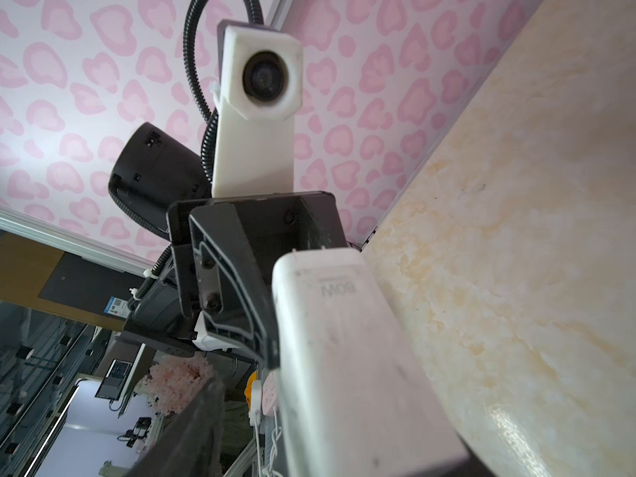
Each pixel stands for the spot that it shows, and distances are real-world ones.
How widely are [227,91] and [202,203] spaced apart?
56 mm

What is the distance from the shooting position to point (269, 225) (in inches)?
5.92

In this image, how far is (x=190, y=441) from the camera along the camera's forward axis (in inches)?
2.61

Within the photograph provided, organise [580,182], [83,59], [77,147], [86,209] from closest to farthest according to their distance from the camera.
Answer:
[580,182] < [83,59] < [77,147] < [86,209]

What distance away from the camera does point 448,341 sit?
395mm

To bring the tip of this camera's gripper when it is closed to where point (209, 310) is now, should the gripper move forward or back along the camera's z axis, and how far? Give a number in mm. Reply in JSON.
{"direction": "forward", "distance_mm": 41}

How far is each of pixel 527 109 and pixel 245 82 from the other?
0.486m

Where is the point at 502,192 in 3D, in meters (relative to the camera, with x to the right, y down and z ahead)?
(0.274, -0.063, 0.411)

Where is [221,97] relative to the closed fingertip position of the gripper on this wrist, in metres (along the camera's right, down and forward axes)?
(-0.040, -0.113, 0.029)

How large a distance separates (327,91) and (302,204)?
0.506m

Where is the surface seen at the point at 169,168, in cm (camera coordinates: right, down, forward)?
(-11.1, -4.8, 19.4)

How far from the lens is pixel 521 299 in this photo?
0.335 m

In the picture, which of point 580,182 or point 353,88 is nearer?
point 580,182

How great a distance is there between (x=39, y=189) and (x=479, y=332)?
2.925 ft

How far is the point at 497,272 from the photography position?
1.224ft

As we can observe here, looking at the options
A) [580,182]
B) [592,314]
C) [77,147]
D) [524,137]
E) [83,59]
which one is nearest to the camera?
[592,314]

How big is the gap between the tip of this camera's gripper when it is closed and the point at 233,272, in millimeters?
48

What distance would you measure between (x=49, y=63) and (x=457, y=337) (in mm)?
827

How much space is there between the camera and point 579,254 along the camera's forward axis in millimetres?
305

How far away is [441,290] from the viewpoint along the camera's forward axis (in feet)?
1.430

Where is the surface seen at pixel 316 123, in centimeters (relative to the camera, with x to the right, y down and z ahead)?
(-0.5, -24.0, 59.9)

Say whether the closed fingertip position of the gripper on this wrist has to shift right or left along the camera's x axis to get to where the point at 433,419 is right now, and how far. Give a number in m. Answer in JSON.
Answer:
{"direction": "right", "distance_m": 0.030}

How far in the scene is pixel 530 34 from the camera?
1.570ft

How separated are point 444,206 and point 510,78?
9.04 inches

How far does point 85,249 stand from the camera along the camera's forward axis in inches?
24.80

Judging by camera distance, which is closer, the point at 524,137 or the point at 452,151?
the point at 524,137

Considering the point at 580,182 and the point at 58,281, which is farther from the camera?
the point at 58,281
